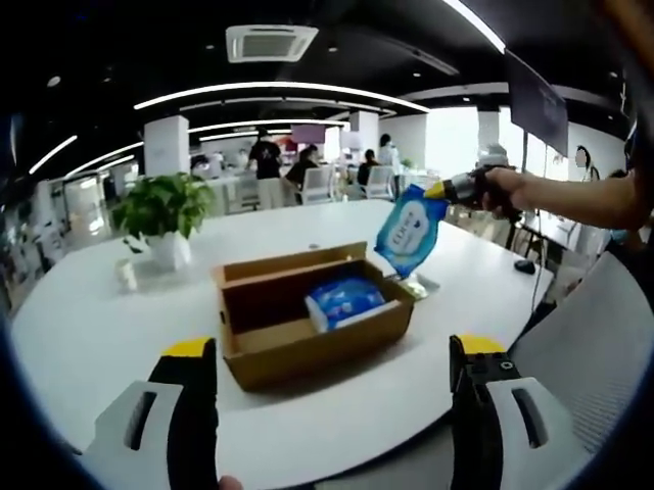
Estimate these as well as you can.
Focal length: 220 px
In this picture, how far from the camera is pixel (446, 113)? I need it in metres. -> about 4.41m
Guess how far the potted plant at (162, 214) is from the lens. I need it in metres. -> about 0.45m
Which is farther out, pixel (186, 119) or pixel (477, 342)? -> pixel (186, 119)
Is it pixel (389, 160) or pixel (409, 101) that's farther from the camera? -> pixel (409, 101)
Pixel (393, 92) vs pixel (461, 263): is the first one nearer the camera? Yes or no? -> no
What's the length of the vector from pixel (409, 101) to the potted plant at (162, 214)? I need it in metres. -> about 6.55m
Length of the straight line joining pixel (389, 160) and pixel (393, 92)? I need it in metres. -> about 2.82m
